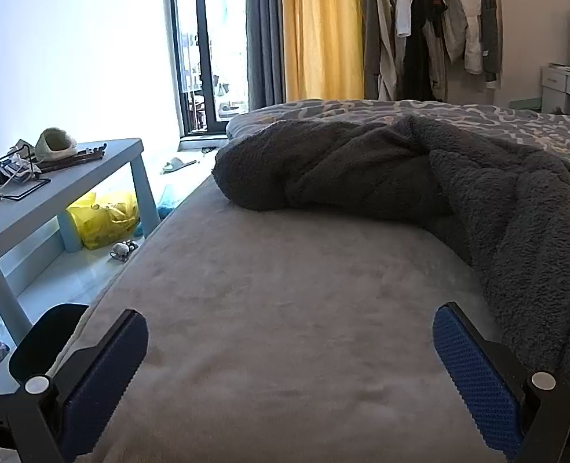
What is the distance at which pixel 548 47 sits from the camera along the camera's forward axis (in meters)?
1.677

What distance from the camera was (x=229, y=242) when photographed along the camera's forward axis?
0.503m

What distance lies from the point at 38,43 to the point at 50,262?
0.924 m

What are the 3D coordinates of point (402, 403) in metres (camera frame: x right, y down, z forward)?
(0.096, 0.145, 0.260)

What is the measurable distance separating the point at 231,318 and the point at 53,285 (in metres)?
1.148

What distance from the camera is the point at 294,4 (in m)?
1.776

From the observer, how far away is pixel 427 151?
1.741 feet

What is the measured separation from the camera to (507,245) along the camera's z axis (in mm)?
319

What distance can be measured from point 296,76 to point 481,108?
116.9cm

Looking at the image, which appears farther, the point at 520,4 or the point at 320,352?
the point at 520,4

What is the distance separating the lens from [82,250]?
1357 mm

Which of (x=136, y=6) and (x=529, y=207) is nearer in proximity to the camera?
(x=529, y=207)

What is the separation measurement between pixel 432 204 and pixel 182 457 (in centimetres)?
45.8

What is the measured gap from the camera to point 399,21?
155.8 cm

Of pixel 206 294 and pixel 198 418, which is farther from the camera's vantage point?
pixel 206 294

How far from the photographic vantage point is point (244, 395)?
275 millimetres

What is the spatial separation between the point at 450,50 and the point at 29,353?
7.792ft

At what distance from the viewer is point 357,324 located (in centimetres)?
35.1

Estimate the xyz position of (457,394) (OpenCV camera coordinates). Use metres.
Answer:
(0.147, 0.143, 0.258)

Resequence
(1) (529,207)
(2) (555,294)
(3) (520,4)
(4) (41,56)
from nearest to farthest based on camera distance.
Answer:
1. (2) (555,294)
2. (1) (529,207)
3. (4) (41,56)
4. (3) (520,4)

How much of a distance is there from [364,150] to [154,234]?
36.1 cm

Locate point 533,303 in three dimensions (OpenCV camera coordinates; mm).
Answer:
(214, 67, 250)

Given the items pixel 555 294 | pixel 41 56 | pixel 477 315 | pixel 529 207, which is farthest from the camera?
pixel 41 56
